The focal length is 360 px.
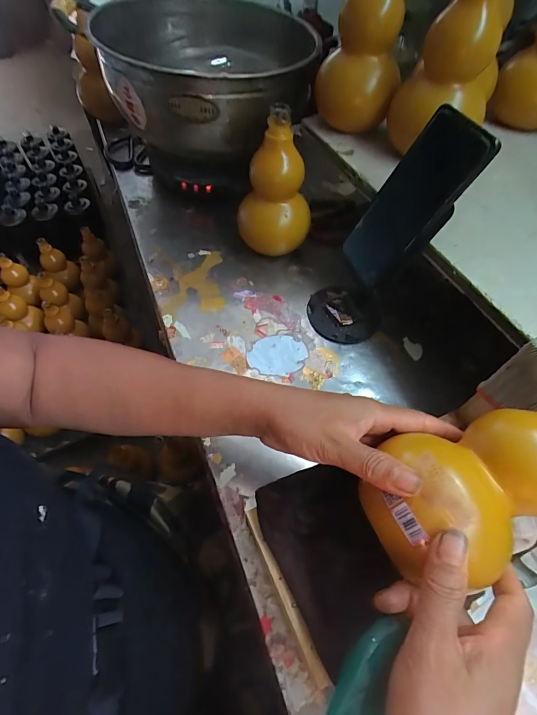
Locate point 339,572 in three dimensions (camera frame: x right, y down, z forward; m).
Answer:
(0.052, 0.158, 0.268)

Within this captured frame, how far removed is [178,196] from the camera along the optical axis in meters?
0.571

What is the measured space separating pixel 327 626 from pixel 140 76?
22.47 inches

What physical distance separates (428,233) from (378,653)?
337mm

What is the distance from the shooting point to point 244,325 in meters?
0.451

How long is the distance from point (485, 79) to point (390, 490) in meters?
0.441

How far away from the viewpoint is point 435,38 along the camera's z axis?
373mm

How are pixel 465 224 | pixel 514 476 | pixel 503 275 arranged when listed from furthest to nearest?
pixel 465 224, pixel 503 275, pixel 514 476

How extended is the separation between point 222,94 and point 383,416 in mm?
410

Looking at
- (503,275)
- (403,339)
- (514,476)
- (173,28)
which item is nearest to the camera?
(514,476)

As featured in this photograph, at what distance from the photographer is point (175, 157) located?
1.848 feet

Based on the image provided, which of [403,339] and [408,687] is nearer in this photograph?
[408,687]

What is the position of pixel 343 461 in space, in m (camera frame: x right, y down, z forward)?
(0.049, 0.069, 0.240)

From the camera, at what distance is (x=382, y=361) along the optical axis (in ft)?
1.445

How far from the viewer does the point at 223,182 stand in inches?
22.22

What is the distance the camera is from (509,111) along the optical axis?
1.644ft

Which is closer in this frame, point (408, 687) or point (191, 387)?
point (408, 687)

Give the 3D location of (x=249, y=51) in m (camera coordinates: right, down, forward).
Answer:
(-0.027, -0.435, 0.518)

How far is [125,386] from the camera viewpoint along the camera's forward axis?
0.290 meters

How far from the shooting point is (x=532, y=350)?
267 millimetres

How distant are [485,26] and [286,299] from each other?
0.332 m

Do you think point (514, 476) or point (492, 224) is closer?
point (514, 476)
